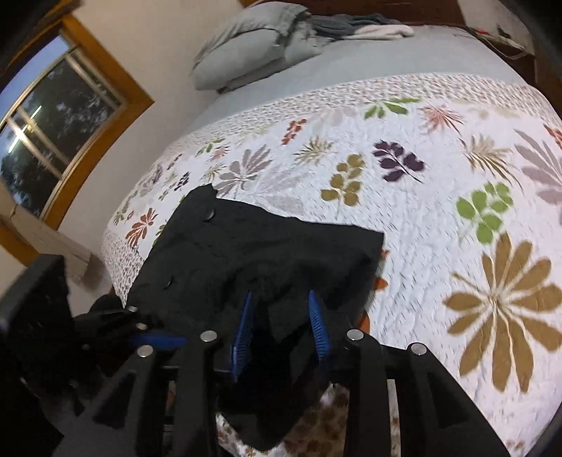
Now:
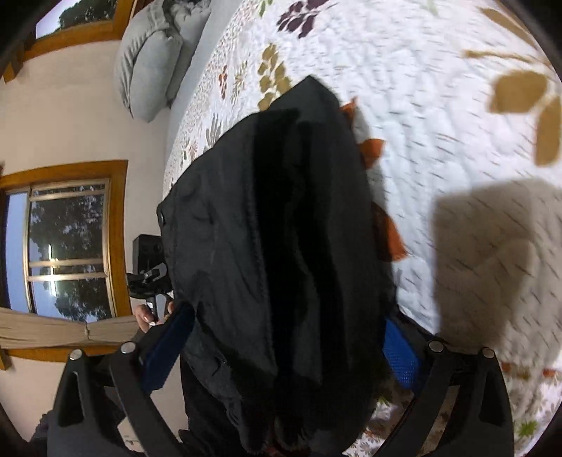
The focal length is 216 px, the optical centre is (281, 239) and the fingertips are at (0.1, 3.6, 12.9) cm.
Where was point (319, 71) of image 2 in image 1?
[379, 215]
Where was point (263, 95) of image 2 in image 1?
[330, 188]
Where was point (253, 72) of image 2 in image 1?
[332, 161]
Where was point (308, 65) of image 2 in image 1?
[376, 203]
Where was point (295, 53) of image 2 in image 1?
[373, 186]
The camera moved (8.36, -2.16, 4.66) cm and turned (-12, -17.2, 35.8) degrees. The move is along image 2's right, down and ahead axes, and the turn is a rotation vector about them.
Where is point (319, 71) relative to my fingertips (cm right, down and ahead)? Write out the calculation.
Same point in image 1: (379, 215)
Lens distortion: noticeable, but triangulation still works here
With the camera's turn undone = (379, 215) rotated by (12, 17.2, -35.8) degrees = (419, 67)
Parallax in x = 419 - 319 = 100 px
Pixels from centre = 419 - 281 = 138 px
Depth = (focal length × move right - pixels from centre × move ahead) / parallax = (216 × 8.36 - 138 × 4.66) / 100 = (1805.76 - 643.08) / 100 = 1162.68 / 100 = 11.6 cm
Right of the camera ≈ 2.7 cm
Down from the camera ≈ -11.7 cm
Offset = (right, down, depth) - fingertips = (2.7, -11.7, 11.6) - (0.1, 3.6, 12.9) = (2.6, -15.3, -1.3) cm
Is that point where the fingertips would close? no
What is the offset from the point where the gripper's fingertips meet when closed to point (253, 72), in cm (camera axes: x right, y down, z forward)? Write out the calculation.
Same point in image 1: (332, 161)
Lens distortion: too large to triangulate
Depth by eye ≈ 19.5 cm
Right of the camera ≈ -3.3 cm
Down from the camera ≈ -19.5 cm
Offset = (right, down, depth) - fingertips = (-3.3, -19.5, 19.5) - (0.1, 3.6, 12.9) = (-3.4, -23.1, 6.6) cm
Is that point where the fingertips would close? no
